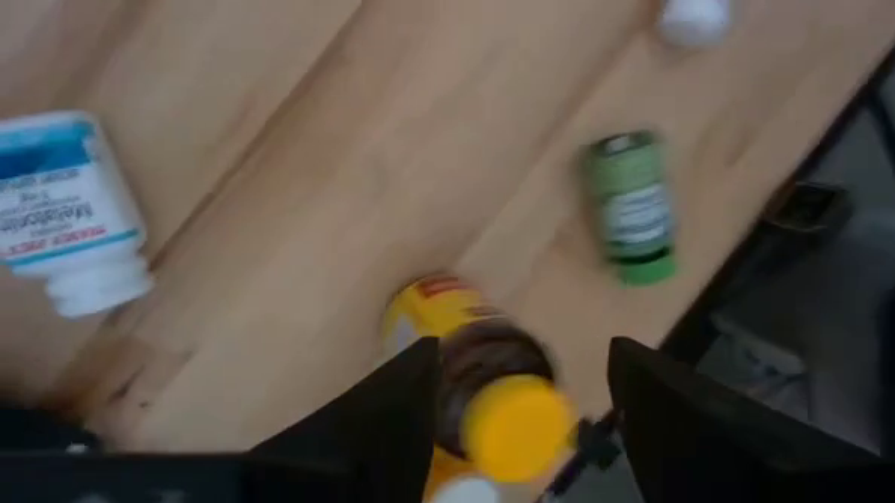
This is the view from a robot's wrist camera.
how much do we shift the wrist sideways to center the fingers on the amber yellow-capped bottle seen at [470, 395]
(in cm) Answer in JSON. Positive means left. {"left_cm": 1.7}
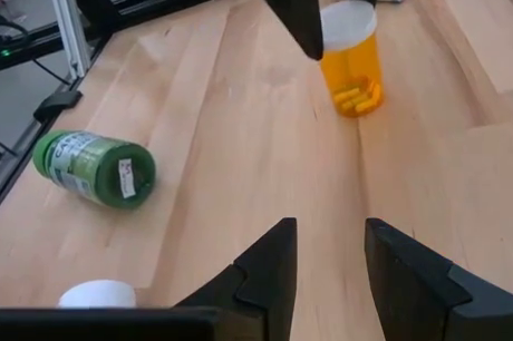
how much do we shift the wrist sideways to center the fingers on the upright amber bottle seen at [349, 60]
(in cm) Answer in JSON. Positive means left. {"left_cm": -2.0}
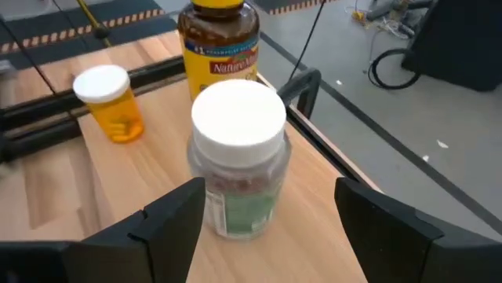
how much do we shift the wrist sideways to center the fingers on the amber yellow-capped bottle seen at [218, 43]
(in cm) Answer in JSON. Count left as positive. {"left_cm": 3.6}
